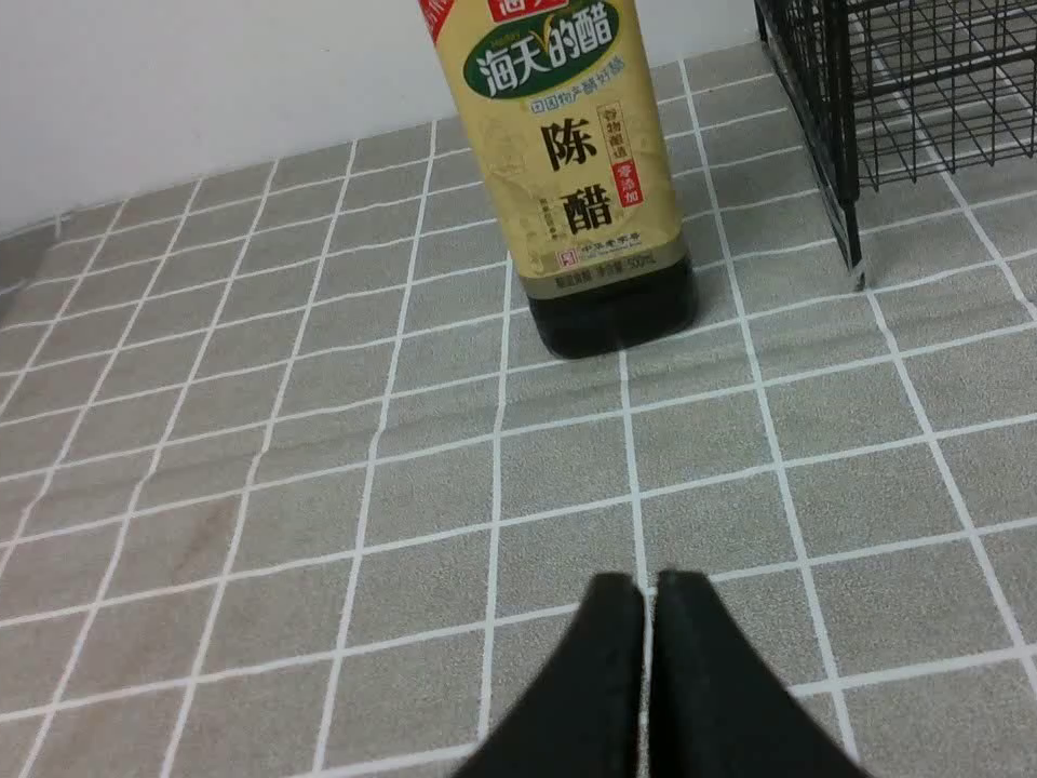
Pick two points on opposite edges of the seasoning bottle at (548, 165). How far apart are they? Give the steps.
Physical size ≈ 6.4 cm
Endpoints: (485, 185), (661, 131)
Size in pixels = √((661 - 485)² + (185 - 131)²) = 184 px
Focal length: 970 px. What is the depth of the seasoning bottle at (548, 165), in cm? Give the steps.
Depth = focal length × physical size / size in pixels = 970 × 6.4 / 184 = 33.7 cm
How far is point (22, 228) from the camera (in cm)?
58.2
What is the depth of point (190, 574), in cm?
33.6
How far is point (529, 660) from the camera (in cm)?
28.1
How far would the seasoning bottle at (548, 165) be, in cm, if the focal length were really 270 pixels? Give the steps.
Depth = focal length × physical size / size in pixels = 270 × 6.4 / 184 = 9.4 cm
